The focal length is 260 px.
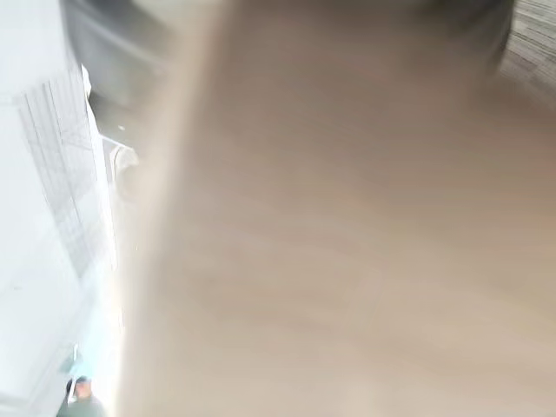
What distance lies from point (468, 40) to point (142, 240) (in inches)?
12.66

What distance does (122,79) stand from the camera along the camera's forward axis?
180mm

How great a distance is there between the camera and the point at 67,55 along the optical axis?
7.46 inches

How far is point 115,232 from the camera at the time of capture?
20.2 centimetres

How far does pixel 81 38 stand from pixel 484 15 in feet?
1.11

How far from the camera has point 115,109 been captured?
0.19 metres

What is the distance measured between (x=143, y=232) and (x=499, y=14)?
1.110ft

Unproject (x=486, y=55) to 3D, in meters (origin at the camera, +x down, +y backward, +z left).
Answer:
(-0.130, -0.209, -0.168)

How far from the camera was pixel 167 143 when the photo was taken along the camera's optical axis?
0.18m

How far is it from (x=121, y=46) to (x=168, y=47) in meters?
0.03

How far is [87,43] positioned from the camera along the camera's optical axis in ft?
0.59

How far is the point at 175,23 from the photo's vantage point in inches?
6.46

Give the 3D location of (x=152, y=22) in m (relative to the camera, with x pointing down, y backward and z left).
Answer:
(-0.121, -0.162, 0.077)

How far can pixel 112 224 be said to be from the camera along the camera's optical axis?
0.20 meters

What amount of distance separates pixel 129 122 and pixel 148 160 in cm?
3.0

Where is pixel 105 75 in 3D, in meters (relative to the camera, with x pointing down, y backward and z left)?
(-0.099, -0.182, 0.119)

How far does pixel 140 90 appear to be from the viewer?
0.18 metres
